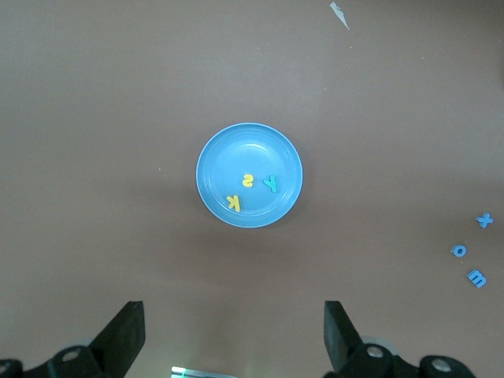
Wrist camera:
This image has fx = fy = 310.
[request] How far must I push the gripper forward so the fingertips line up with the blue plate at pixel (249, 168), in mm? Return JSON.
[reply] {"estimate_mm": 428}
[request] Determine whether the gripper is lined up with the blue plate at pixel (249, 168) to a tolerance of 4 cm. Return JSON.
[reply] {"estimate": false}
